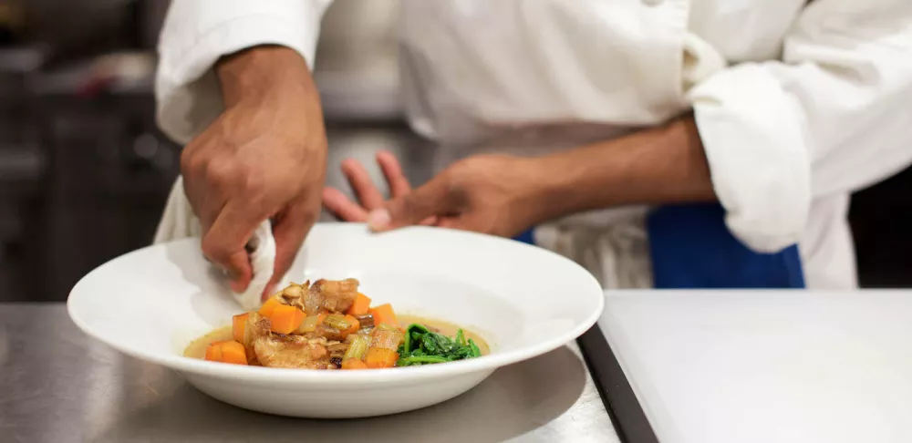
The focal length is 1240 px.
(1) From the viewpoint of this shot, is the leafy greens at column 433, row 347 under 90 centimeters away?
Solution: yes
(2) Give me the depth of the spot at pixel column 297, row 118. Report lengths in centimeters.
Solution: 72.9
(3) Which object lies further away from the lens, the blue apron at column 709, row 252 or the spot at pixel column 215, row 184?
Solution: blue apron at column 709, row 252
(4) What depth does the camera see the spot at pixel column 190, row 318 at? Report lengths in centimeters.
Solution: 68.2
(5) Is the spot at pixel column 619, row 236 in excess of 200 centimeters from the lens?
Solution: no
